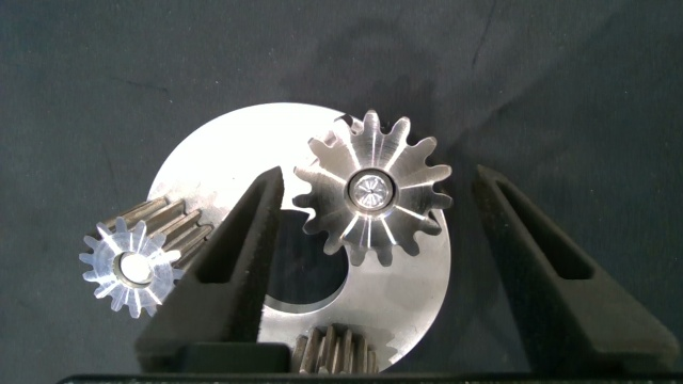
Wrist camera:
Judge whether point <140, 224> lies more than 9.5 centimetres away from the camera.
Yes
Along the viewing direction, how far away is point <149, 56>? Answer in a sentence.
Seen from the camera, point <149, 56> lies at a depth of 14.0 centimetres.
How far is it from point <149, 56> over to point <140, 224>? Answer in a sentence.
A string stretched from point <149, 56> to point <140, 224> would measure 6.9 centimetres.
Is point <231, 246> set back farther from the camera than point <445, 32>?
No
I need to know which is nearer the camera, point <372, 113> or point <147, 163>. Answer in a sentence.
Out of point <372, 113> and point <147, 163>, closest to the camera is point <372, 113>.
How far away does point <629, 58> sit from the point where this was shot? Tell me briefly.
The image puts point <629, 58> at a depth of 12.6 centimetres.
